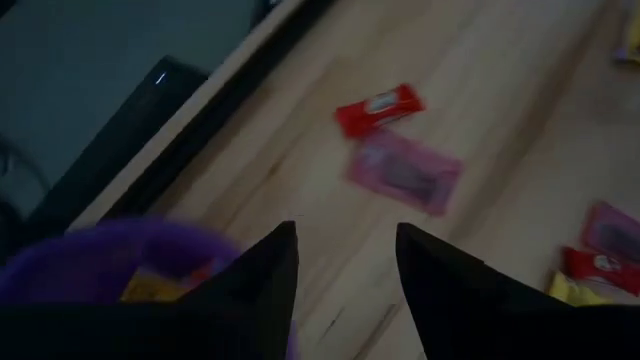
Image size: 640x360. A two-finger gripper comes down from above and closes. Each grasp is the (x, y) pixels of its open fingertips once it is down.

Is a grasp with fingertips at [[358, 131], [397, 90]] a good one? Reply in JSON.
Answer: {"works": false, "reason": "too_narrow"}

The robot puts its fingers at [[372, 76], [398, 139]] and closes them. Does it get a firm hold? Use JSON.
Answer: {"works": true}

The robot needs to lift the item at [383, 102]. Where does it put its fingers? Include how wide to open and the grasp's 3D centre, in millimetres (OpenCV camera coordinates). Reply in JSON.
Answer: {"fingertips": [[372, 79], [393, 140]], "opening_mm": 68, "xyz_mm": [64, -76, 337]}

